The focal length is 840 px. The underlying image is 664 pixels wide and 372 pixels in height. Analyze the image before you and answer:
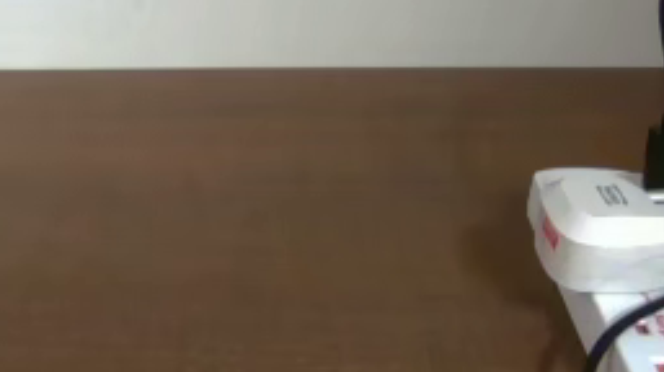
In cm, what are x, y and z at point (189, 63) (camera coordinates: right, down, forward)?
(-10.7, -9.1, 61.8)

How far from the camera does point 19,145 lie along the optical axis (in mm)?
507

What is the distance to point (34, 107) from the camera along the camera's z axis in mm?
555

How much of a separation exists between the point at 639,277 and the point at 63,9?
420 millimetres

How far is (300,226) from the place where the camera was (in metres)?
0.446

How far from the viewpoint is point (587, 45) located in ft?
2.091

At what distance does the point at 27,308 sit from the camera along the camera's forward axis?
1.227 ft

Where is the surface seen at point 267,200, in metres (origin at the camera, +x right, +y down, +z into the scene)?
(-0.037, 0.008, 0.467)

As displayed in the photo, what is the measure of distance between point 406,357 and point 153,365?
0.107m

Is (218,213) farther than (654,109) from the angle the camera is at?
No

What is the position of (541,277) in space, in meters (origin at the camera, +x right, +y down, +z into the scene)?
(0.095, 0.043, 0.421)

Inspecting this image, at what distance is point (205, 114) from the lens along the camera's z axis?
0.553m

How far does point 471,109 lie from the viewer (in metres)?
0.575

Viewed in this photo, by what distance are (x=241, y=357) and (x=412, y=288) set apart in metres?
0.093

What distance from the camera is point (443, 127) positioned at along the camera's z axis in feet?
1.808

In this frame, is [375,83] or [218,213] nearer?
[218,213]

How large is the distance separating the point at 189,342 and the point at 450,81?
322 mm

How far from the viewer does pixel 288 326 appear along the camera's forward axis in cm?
37.7

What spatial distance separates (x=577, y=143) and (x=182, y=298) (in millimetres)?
274

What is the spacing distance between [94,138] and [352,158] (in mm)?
163
